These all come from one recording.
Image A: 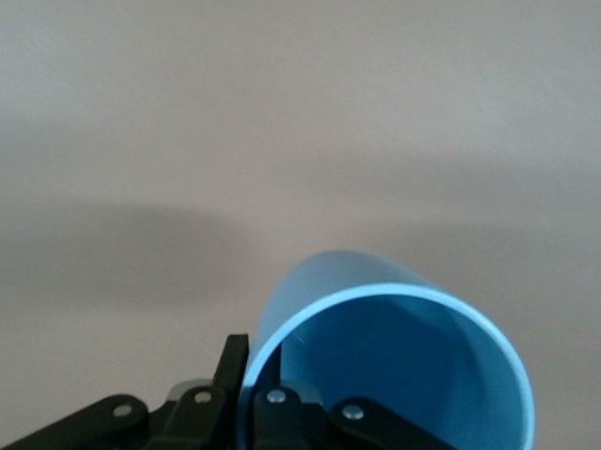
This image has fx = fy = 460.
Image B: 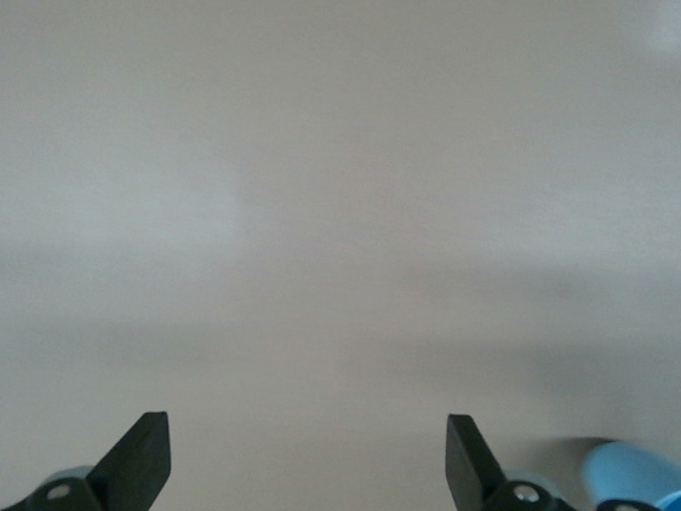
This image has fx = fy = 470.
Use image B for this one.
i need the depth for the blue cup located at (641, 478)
0.341 meters.

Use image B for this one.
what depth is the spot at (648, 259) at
0.401 meters.

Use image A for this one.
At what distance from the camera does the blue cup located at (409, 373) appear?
0.197 meters.

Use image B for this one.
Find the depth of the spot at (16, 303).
0.419 meters.

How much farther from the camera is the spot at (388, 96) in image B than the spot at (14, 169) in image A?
0.113 meters.

